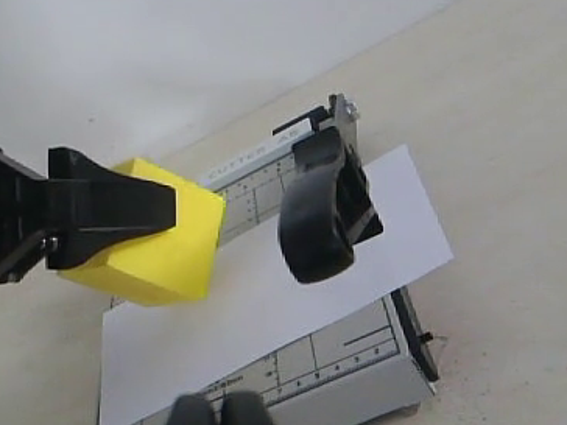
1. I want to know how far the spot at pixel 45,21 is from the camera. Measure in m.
Depth: 0.597 meters.
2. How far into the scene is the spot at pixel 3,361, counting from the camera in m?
0.583 meters or so.
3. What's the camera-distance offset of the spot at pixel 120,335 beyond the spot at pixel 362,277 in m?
Close to 0.067 meters.
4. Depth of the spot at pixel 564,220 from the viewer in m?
The depth is 0.410 meters.
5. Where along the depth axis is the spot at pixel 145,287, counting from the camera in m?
Roughly 0.393 meters from the viewpoint.
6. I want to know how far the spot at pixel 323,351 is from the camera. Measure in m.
Around 0.371 meters.
